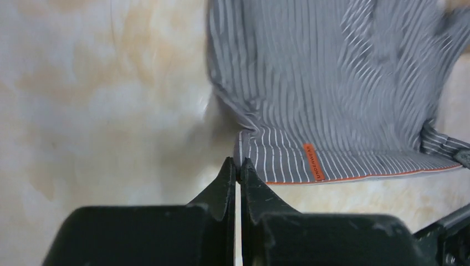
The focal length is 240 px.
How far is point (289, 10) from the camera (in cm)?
18.1
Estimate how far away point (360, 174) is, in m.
0.202
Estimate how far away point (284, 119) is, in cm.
18.7
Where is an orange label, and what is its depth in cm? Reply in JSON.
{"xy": [312, 162], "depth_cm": 18.6}
